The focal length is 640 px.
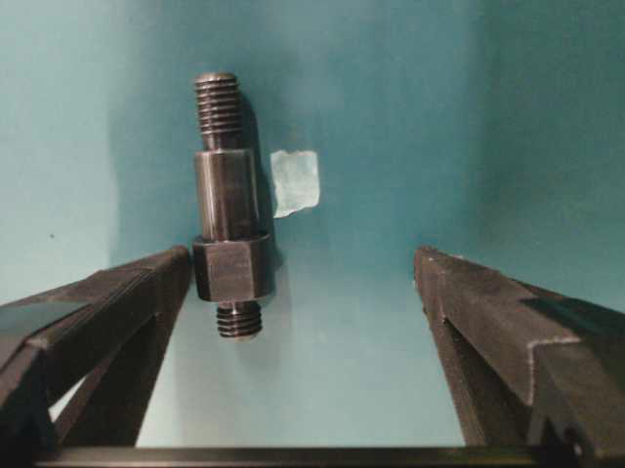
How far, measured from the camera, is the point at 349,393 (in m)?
0.182

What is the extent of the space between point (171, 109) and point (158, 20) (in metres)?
0.022

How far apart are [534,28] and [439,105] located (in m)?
0.029

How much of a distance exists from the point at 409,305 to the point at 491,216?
3.3 cm

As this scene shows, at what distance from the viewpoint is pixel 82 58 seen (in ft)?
0.518

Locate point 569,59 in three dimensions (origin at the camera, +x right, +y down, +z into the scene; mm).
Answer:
(66, -46, 159)

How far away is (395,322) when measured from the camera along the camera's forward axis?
0.176 m

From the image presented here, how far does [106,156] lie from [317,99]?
0.185 feet

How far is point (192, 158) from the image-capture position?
0.164 m

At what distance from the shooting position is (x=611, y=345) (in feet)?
0.282

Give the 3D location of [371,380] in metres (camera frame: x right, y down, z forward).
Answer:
(0.018, 0.039, 0.181)

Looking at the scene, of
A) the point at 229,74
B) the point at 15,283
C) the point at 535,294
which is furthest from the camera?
the point at 15,283

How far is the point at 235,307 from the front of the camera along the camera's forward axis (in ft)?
0.527

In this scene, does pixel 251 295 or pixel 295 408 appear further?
pixel 295 408

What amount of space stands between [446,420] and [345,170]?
79 mm

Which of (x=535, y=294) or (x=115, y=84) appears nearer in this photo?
(x=535, y=294)

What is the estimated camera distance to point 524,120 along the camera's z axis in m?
0.163

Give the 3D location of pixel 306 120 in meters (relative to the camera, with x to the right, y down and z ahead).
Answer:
(-0.001, -0.031, 0.162)

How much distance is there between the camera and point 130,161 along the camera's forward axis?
0.165 meters

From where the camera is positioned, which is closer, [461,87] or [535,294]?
[535,294]

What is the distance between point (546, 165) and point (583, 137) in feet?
0.038

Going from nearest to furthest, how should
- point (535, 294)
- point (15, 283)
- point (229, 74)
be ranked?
point (535, 294) → point (229, 74) → point (15, 283)

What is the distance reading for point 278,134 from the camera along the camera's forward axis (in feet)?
0.536
